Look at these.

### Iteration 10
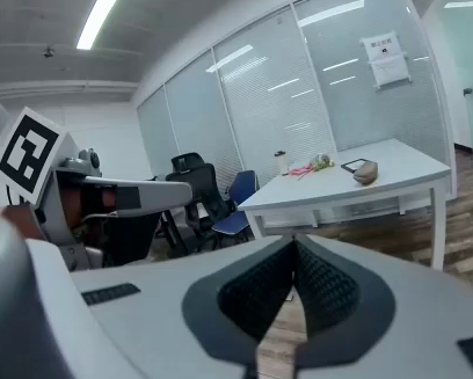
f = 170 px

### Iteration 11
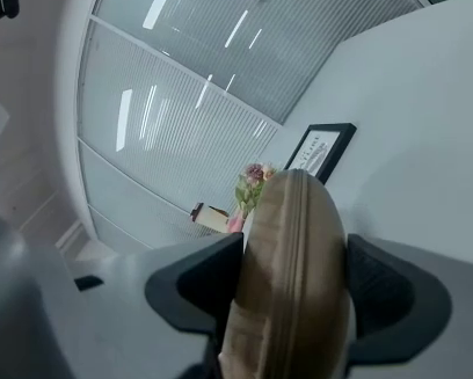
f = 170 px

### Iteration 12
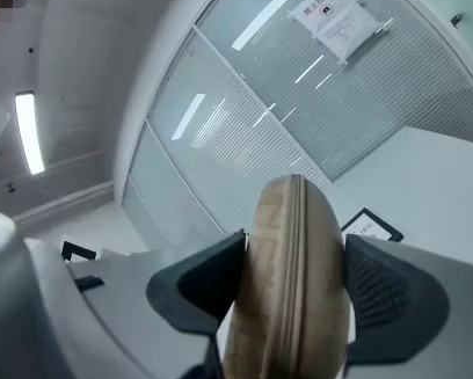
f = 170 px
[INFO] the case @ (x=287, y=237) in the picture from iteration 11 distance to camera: 0.08 m
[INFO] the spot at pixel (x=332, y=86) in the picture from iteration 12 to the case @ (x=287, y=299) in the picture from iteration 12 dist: 1.02 m
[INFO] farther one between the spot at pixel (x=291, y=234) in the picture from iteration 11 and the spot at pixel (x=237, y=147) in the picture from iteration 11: the spot at pixel (x=237, y=147) in the picture from iteration 11
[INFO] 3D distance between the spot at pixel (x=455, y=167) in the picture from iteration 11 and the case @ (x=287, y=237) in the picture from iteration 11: 0.12 m
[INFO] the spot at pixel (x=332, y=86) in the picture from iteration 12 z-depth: 0.74 m
